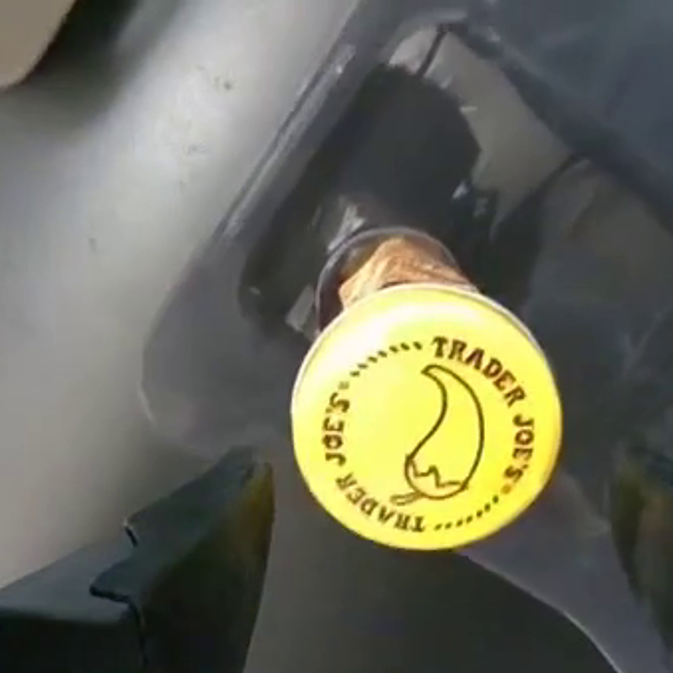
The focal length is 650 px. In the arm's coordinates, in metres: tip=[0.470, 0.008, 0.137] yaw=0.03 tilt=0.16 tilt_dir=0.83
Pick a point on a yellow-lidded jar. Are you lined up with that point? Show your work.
Yellow-lidded jar: at (427, 441)
Spot straight below the gripper: (431, 462)
Offset right in the picture ≈ -0.001 m
Offset up in the picture ≈ 0.004 m
Picture right, in the arm's axes = (cos(yaw), sin(yaw)) = (cos(0.03), sin(0.03)) = (1.000, 0.030)
Picture up, in the arm's axes = (-sin(yaw), cos(yaw)) = (-0.030, 1.000)
Move = offset right × picture right + offset up × picture up = -0.001 × (1.000, 0.030) + 0.004 × (-0.030, 1.000) = (-0.001, 0.004) m
Goal = tip + move = (0.470, 0.008) + (-0.001, 0.004) = (0.469, 0.012) m
Length of the move = √((-0.001)² + 0.004²) = 0.004 m
Lined up (within 0.02 m)? 0.004 < 0.02, so yes
